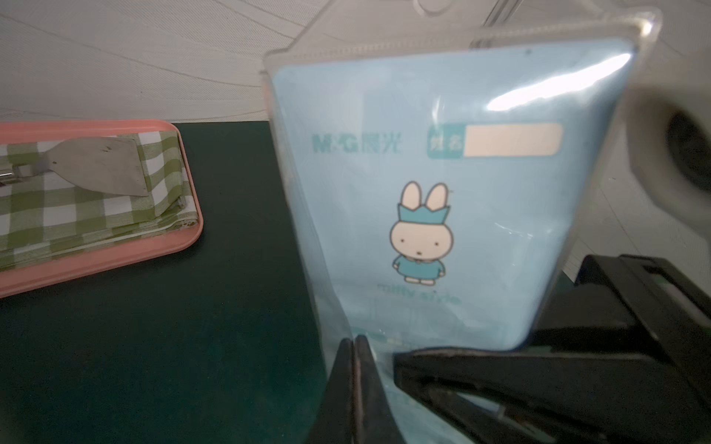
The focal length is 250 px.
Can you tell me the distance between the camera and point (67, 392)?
205 millimetres

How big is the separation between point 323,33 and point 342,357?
48.2 cm

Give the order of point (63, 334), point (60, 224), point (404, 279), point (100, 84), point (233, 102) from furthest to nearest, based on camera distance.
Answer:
point (233, 102)
point (100, 84)
point (60, 224)
point (63, 334)
point (404, 279)

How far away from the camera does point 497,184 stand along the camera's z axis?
6.3cm

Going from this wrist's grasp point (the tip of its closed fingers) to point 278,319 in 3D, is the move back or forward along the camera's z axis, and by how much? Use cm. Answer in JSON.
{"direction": "forward", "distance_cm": 19.2}

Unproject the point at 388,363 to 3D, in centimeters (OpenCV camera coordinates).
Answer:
(1.4, 5.4, 9.7)

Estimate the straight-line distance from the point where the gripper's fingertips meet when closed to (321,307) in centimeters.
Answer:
2.1

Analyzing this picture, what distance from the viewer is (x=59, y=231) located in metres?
0.257

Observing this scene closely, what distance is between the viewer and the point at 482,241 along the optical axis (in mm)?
70

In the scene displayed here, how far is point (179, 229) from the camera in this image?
301 mm

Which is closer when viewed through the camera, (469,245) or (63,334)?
(469,245)

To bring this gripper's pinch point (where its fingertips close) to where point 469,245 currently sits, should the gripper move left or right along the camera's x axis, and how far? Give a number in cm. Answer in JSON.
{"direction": "right", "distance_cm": 3.4}

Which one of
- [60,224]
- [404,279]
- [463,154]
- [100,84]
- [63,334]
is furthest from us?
[100,84]

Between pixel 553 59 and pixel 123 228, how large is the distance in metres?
0.379

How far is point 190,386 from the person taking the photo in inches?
9.11

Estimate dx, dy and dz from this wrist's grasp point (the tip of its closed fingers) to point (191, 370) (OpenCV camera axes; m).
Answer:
(-0.153, 0.089, 0.143)

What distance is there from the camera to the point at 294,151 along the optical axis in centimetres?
7.2

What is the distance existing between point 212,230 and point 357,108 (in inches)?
12.60

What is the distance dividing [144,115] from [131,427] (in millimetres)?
380

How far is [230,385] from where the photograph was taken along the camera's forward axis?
241 millimetres

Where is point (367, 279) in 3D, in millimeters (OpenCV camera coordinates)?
(6, 21, 86)

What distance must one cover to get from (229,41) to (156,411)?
0.430 metres

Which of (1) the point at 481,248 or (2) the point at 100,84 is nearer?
(1) the point at 481,248

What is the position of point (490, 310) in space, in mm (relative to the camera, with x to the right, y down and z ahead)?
(45, 29, 81)

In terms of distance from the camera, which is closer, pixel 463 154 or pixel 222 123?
pixel 463 154

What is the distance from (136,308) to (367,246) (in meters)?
0.290

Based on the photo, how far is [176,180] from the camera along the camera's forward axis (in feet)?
1.001
